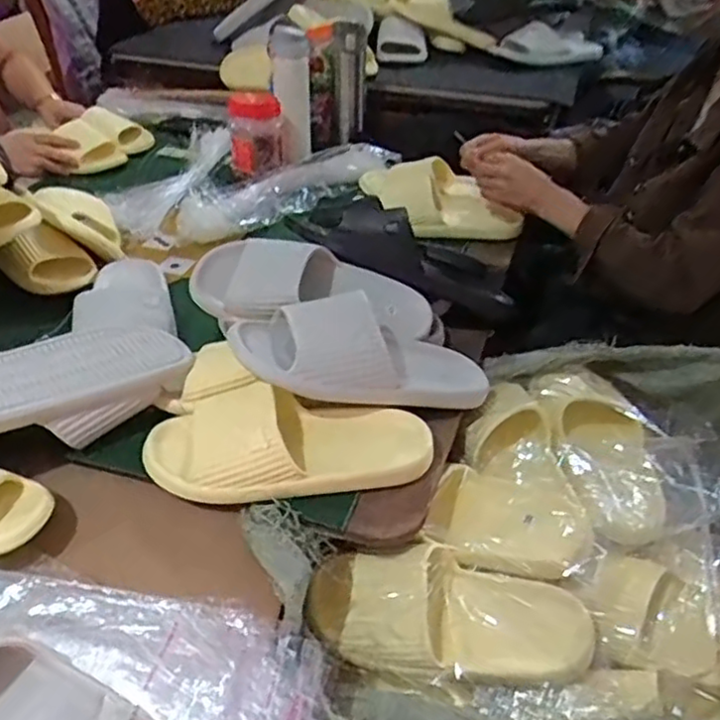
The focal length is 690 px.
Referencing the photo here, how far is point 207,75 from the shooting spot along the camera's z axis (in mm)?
1488

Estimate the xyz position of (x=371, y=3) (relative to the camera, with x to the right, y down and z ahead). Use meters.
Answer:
(0.026, -0.827, 1.601)

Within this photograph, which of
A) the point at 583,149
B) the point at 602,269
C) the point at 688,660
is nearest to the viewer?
the point at 688,660

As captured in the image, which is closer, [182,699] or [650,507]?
[182,699]

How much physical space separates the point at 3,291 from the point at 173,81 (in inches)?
34.55

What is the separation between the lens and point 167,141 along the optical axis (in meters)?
1.38

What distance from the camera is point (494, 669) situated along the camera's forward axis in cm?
58.2

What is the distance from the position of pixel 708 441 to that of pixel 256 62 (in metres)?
1.09

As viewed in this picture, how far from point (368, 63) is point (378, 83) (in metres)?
0.05

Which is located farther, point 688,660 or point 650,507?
point 650,507

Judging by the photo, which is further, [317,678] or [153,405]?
[153,405]

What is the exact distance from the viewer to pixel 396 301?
0.80m

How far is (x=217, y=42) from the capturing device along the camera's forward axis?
1605mm

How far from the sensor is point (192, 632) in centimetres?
52.1

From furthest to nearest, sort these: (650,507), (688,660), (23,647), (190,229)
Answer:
(190,229), (650,507), (688,660), (23,647)

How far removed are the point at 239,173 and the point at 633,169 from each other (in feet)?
2.17

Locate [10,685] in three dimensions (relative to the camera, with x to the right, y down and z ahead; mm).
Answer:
(-237, 221, 469)

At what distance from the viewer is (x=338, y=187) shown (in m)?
1.20

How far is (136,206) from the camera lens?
43.24 inches

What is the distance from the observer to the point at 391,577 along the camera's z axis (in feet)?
2.11

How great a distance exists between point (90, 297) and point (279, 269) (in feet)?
0.77

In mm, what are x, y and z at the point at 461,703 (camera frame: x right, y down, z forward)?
(87, 295, 592)

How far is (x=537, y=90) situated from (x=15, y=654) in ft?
3.85
